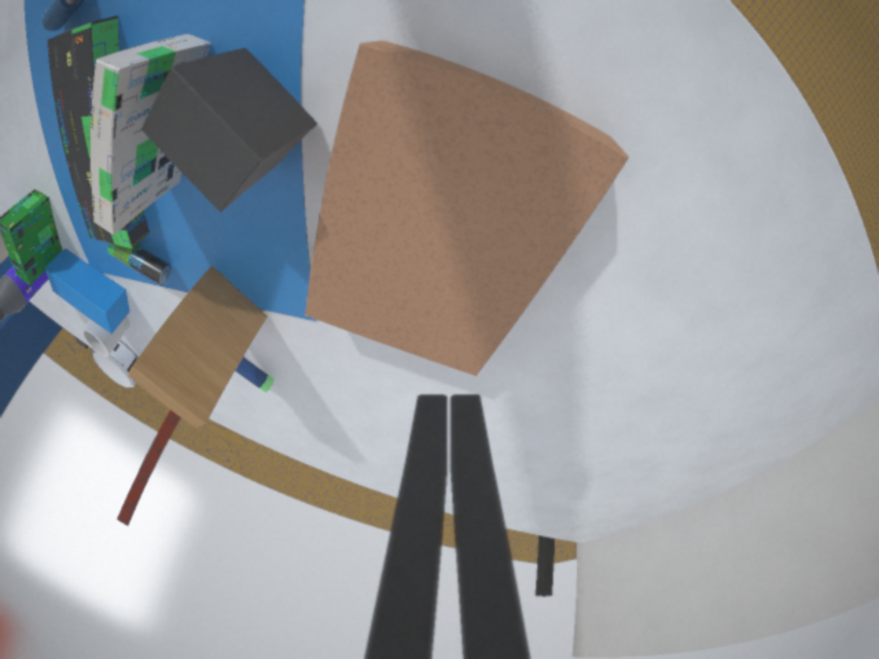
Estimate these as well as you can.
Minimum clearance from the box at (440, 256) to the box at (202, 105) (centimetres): 2
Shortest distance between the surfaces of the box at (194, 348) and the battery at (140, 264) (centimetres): 4
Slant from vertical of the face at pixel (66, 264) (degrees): 0
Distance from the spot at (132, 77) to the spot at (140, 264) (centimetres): 20
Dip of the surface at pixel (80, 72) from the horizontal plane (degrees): 0
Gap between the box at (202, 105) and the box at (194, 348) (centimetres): 12
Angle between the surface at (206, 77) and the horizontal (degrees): 90
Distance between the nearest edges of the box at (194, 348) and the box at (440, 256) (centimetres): 8
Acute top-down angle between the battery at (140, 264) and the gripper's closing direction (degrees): 31
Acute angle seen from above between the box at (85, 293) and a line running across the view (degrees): 31
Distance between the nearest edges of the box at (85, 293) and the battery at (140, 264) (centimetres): 7
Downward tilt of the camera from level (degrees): 44
